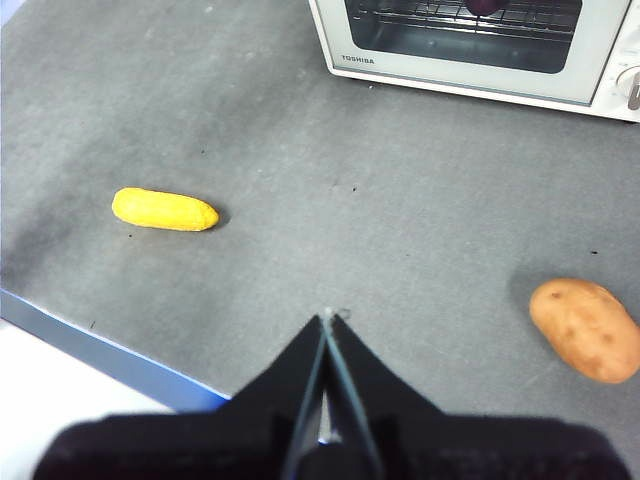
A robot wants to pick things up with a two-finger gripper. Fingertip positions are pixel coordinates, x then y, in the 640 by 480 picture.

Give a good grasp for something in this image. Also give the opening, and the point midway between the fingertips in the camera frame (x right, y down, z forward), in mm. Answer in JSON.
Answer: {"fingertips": [[145, 240], [177, 192]], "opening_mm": 69, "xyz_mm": [-199, -27, 540]}

